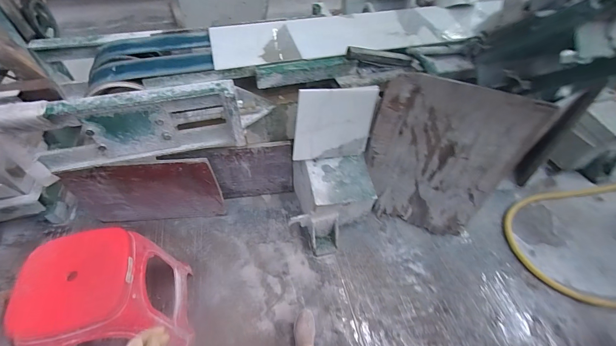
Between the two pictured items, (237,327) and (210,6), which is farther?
(210,6)

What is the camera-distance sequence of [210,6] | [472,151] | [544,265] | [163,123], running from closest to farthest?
[163,123] < [472,151] < [544,265] < [210,6]

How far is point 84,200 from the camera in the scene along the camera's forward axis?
50.76 inches

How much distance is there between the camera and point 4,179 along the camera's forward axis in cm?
123.6

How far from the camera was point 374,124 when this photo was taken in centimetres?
118.5

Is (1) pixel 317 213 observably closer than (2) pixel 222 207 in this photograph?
Yes

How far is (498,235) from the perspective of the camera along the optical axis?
144.0 cm

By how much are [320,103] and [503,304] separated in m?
1.191

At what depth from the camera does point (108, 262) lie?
0.837 meters

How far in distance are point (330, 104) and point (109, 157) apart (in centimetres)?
82.2

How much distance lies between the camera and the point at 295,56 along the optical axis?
101.6cm

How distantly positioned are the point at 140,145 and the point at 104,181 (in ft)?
1.165

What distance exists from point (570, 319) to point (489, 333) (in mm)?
382

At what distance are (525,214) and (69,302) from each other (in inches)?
76.35

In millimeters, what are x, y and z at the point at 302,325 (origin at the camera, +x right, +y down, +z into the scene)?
(-20, 584, 1082)

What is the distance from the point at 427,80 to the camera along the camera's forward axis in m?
0.999

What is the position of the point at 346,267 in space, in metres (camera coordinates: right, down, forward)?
(0.181, 0.438, 1.313)

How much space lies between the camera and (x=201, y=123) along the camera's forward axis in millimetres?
1062

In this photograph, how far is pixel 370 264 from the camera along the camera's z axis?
133.1 centimetres

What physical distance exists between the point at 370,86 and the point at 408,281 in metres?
0.879

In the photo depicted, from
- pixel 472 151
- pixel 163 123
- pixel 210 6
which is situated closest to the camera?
pixel 163 123

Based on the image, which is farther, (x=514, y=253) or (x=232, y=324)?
(x=514, y=253)

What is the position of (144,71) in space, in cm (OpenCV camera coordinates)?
(-56.1, -35.0, 97.2)
